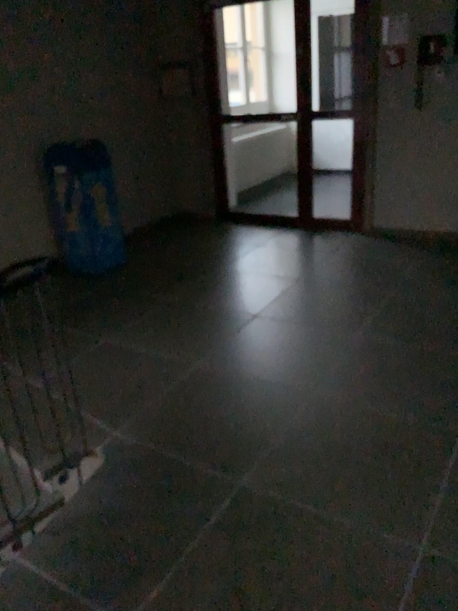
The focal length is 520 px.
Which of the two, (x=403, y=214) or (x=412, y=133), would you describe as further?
(x=403, y=214)

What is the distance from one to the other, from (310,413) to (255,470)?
0.45m

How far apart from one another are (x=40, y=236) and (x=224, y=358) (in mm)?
2323

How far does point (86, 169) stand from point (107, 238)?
580 millimetres

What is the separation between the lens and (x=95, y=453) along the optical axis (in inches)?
91.4

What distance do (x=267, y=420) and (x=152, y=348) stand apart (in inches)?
39.8

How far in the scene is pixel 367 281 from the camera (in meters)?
3.78

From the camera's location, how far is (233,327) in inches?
130

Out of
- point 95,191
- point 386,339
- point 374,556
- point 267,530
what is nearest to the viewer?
point 374,556

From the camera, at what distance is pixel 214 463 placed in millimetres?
2160

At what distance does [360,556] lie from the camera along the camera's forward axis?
1.68m

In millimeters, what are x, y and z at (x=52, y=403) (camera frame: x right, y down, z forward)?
(-743, 442, 2189)

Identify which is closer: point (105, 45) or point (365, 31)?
point (365, 31)

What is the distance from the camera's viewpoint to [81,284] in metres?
4.23

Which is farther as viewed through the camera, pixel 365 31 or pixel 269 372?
pixel 365 31

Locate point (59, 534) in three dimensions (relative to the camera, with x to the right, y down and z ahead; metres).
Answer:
(-0.61, 0.86, 1.89)

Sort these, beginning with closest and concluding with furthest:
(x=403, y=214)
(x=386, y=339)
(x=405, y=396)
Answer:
(x=405, y=396), (x=386, y=339), (x=403, y=214)

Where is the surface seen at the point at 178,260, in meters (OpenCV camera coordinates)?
(-0.43, -0.34, 4.54)

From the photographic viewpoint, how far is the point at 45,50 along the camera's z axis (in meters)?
4.23

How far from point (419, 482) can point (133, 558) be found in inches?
42.5

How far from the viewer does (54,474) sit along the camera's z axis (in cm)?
218

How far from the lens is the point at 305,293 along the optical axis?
3.67 m

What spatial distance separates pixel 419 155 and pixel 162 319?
8.68 feet
